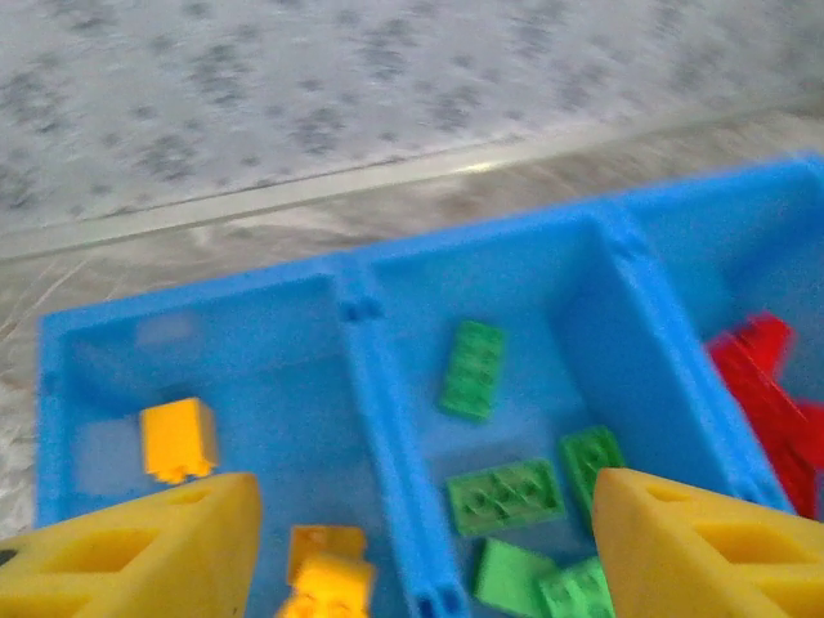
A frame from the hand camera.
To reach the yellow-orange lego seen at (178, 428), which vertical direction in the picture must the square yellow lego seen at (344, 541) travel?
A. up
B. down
A
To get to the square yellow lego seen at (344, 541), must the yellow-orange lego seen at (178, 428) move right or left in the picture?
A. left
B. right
B
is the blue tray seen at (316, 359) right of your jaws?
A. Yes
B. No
B
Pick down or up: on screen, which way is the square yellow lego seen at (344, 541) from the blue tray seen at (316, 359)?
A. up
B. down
B
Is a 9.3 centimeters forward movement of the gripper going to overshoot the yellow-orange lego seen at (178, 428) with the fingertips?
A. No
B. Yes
A
